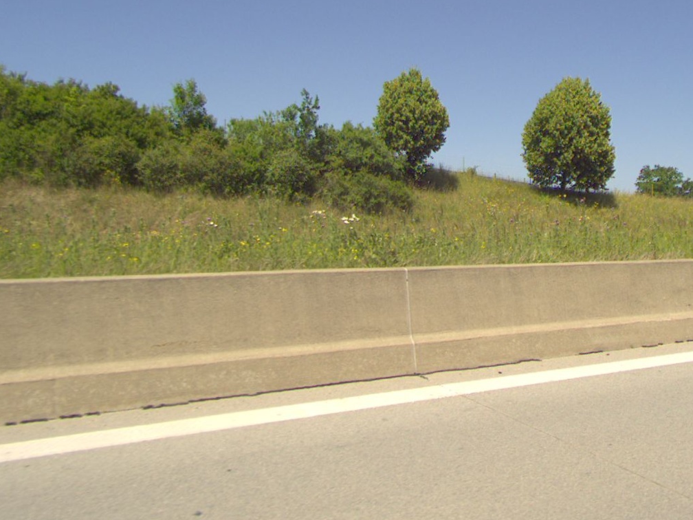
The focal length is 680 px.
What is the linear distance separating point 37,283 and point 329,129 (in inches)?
1294

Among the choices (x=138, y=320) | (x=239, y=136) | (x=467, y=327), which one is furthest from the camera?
(x=239, y=136)

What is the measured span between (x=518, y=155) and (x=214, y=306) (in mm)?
42475

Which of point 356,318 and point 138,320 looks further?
point 356,318

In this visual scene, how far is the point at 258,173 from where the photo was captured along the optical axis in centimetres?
3428

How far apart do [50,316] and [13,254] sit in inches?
57.7

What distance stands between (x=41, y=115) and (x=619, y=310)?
1229 inches

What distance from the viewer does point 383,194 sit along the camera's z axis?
36355 millimetres

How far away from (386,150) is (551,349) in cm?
3164

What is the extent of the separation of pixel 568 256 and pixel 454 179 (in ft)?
117

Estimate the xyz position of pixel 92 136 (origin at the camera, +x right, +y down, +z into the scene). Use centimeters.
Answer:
(-1134, -540, 3163)

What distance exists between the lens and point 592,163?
139 feet

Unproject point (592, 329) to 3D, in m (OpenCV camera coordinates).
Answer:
(2.66, 0.73, 7.15)

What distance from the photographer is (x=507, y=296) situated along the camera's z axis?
6.73 meters

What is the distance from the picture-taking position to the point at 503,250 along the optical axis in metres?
7.46

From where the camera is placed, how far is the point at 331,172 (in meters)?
36.5

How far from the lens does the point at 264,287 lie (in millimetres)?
5727

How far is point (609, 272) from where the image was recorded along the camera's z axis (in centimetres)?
736

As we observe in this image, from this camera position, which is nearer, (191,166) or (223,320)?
(223,320)

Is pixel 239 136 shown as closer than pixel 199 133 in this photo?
No

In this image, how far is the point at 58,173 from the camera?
31186 mm

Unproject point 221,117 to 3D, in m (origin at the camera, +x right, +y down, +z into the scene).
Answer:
(-7.31, -8.10, 40.48)

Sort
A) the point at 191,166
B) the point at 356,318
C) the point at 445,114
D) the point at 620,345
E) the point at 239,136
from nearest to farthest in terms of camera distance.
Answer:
the point at 356,318 < the point at 620,345 < the point at 191,166 < the point at 239,136 < the point at 445,114
